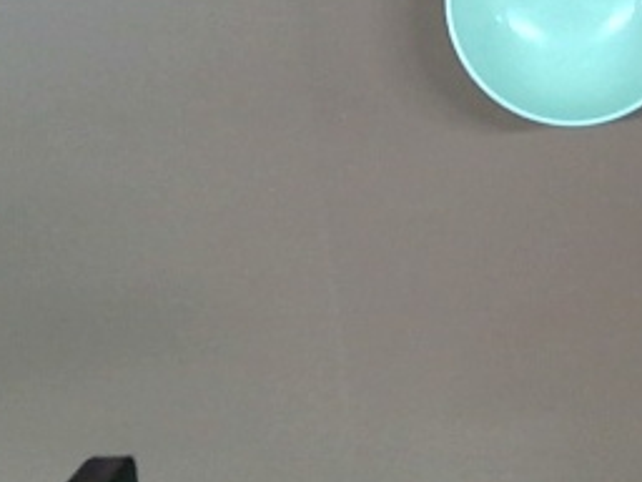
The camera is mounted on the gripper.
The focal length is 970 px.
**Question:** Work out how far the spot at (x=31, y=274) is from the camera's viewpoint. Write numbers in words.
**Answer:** Sixty-six centimetres

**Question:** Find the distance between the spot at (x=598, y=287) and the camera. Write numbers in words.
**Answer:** Fifty-nine centimetres

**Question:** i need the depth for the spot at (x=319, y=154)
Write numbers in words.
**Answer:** Sixty centimetres

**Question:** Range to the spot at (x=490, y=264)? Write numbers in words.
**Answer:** Sixty centimetres

